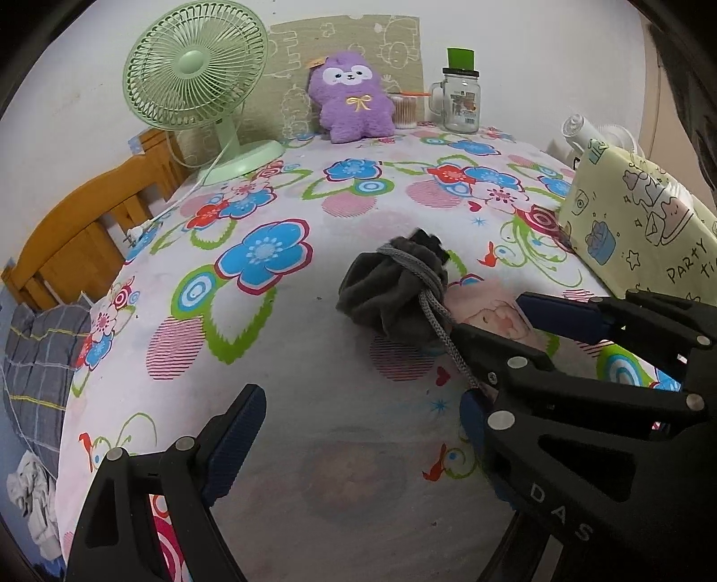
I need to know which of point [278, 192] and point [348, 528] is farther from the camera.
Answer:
point [278, 192]
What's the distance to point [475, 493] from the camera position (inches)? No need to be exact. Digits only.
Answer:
4
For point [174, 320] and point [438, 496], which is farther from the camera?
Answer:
point [174, 320]
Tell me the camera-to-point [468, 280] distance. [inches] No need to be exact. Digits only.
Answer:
7
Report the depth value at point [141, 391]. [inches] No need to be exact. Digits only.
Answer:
5
